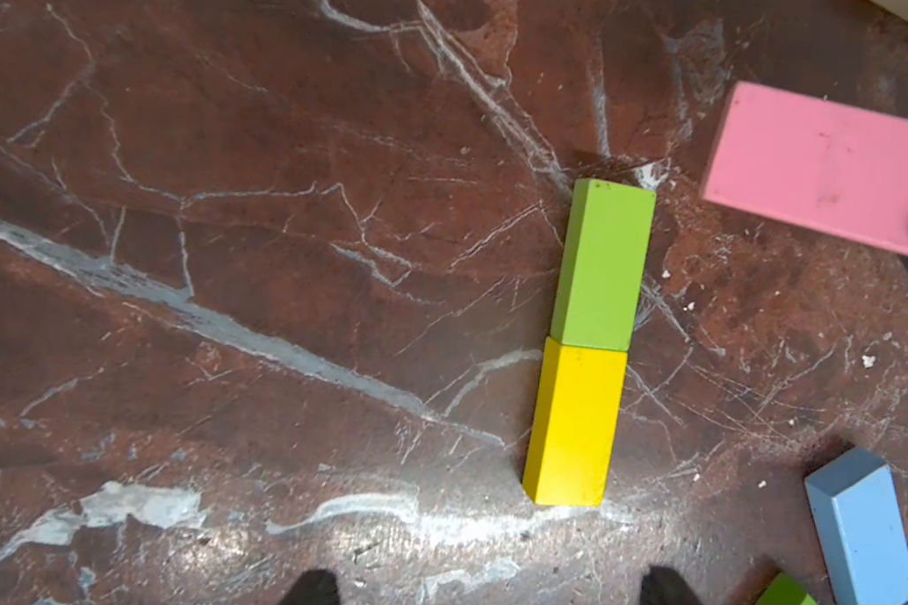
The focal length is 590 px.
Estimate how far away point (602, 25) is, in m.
0.19
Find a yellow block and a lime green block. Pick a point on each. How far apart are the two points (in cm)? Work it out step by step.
Yellow block: pixel (572, 420), depth ≈ 19.1 cm
Lime green block: pixel (604, 266), depth ≈ 18.8 cm
Gap in the image plane ≈ 4.8 cm
Depth gap = 19.1 - 18.8 = 0.3 cm
Distance = √(gap in the image plane² + depth gap²) = √(4.8² + 0.3²) = 4.8 cm
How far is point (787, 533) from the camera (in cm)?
23.8
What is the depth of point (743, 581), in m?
0.23
